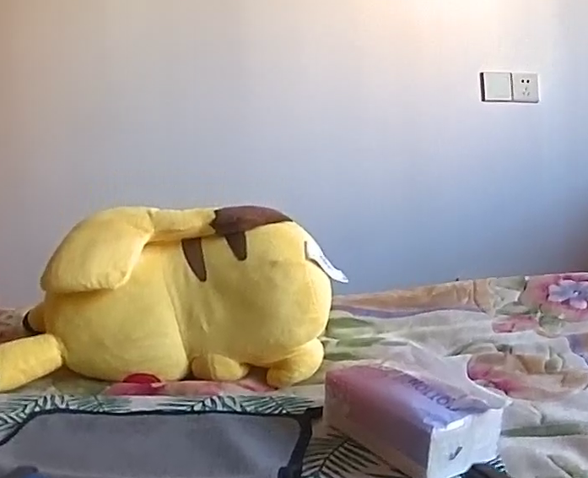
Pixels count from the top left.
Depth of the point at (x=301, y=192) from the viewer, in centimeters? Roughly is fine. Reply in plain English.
Relative to the camera, the point at (x=301, y=192) sits at a depth of 177 cm.

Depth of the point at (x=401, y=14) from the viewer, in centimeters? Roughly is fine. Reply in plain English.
Relative to the camera, the point at (x=401, y=14) sits at a depth of 167 cm.

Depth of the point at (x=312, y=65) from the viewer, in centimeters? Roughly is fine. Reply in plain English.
Relative to the camera, the point at (x=312, y=65) sits at a depth of 172 cm.

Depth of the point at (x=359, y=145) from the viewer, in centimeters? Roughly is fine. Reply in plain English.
Relative to the camera, the point at (x=359, y=145) sits at a depth of 174 cm.

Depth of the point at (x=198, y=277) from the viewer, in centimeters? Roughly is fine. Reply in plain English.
Relative to the camera, the point at (x=198, y=277) sits at a depth of 77 cm.

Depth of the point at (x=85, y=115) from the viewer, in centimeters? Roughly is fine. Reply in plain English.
Relative to the camera, the point at (x=85, y=115) sits at a depth of 178 cm.

